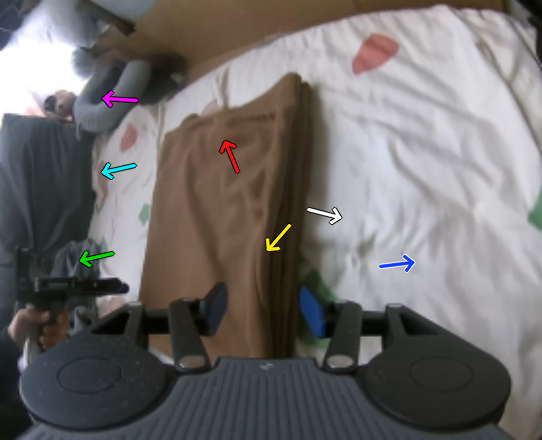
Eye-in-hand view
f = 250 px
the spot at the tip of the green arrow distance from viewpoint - 19.8 in
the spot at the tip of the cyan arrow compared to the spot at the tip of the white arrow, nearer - The spot at the tip of the white arrow
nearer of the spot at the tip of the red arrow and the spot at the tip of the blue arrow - The spot at the tip of the blue arrow
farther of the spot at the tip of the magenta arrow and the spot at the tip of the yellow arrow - The spot at the tip of the magenta arrow
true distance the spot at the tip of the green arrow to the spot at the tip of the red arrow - 19.9 in
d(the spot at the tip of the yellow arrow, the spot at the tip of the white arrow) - 2.5 in
